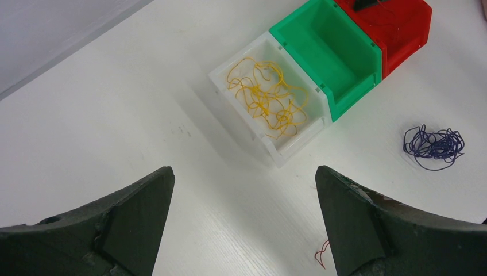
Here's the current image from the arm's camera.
**what's the forward distance to the green tray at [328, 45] from the fingertips along the tool axis
Report lengths in centimetres. Format: JSON**
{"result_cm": 35.6}

**The green tray sits on which side of the fingers, left or right? Format: JSON**
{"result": "right"}

